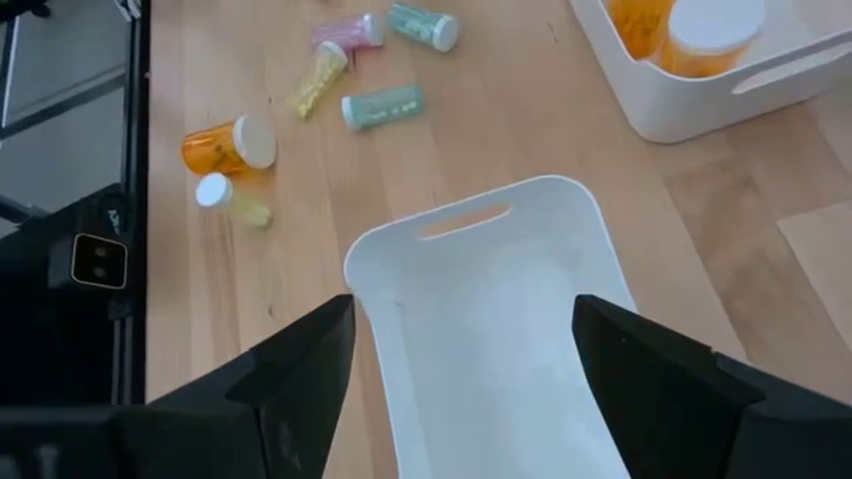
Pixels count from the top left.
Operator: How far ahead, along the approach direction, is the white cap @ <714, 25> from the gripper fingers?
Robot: ~0.165 m
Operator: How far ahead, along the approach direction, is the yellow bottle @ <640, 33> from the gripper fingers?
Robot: ~0.218 m
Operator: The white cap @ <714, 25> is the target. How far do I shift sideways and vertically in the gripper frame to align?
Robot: 0.147 m to the right and 0.082 m up
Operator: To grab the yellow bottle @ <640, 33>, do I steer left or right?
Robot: Right
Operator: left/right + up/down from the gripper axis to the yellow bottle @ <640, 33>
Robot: 0.132 m to the right and 0.082 m up
